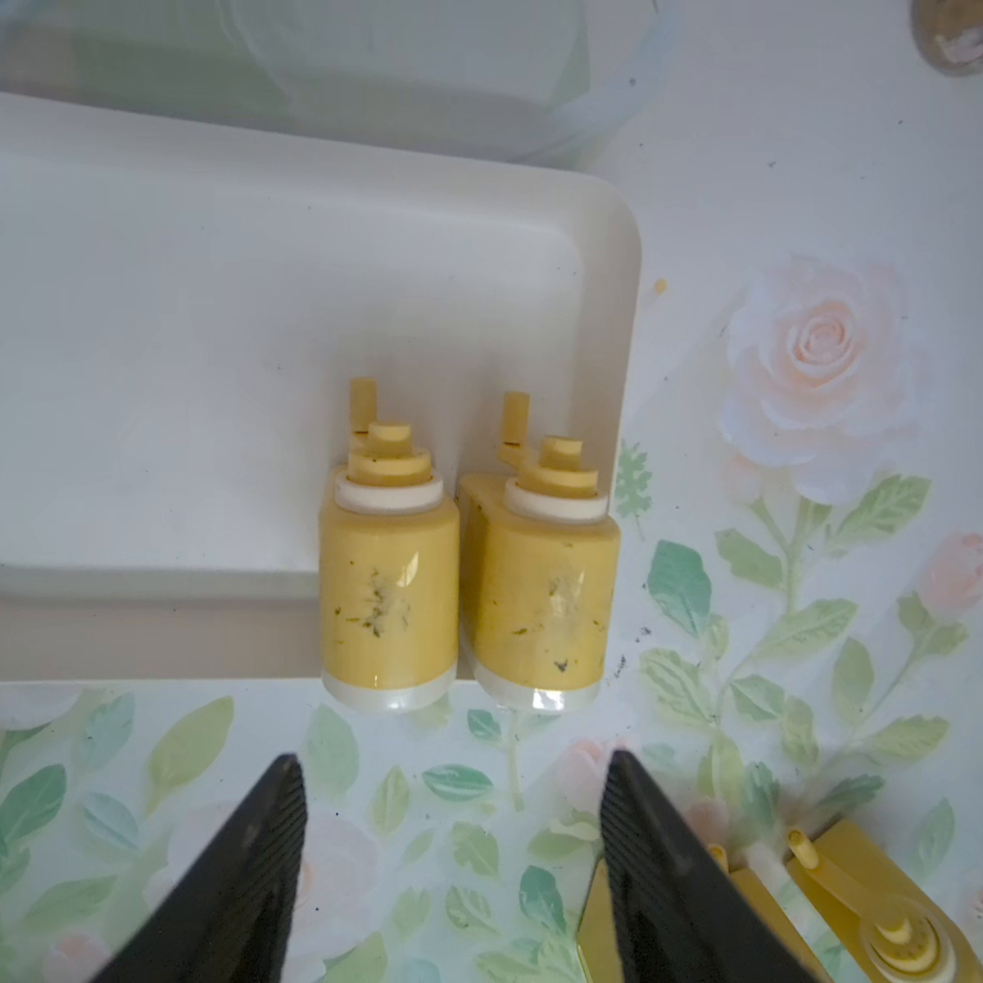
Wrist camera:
Side to side, the width of the yellow bottle-shaped pencil sharpener at [387, 517] is about 0.04 metres.
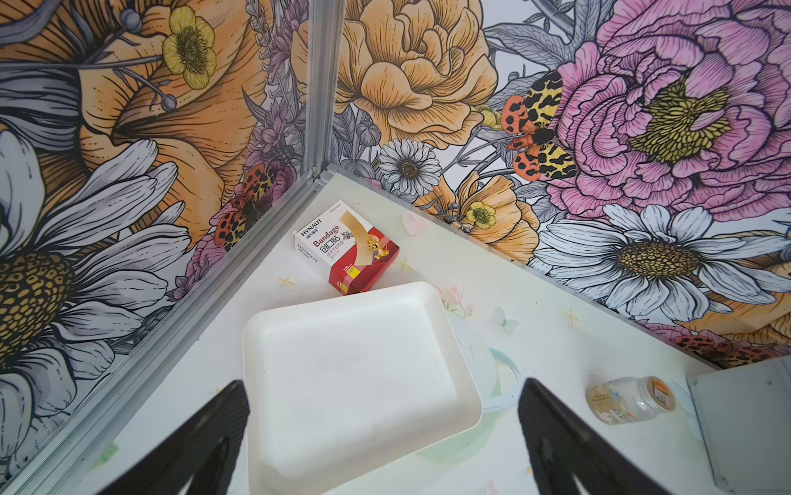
Side to side, the width of the red-and-white bandage box at [342, 244] is about 0.13 metres.
